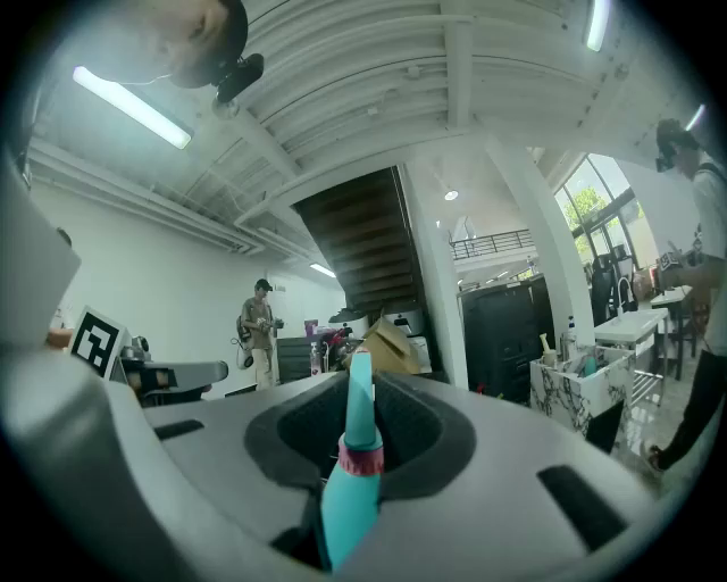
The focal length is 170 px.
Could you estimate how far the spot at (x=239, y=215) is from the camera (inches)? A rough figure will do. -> The depth is 76 inches.
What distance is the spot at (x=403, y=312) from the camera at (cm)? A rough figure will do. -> The spot at (x=403, y=312) sits about 198 centimeters away.
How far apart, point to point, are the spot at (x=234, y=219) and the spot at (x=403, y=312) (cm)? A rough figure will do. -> The distance is about 260 centimeters.
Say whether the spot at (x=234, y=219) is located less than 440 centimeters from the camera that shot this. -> yes
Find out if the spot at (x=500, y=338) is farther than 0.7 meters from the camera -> yes
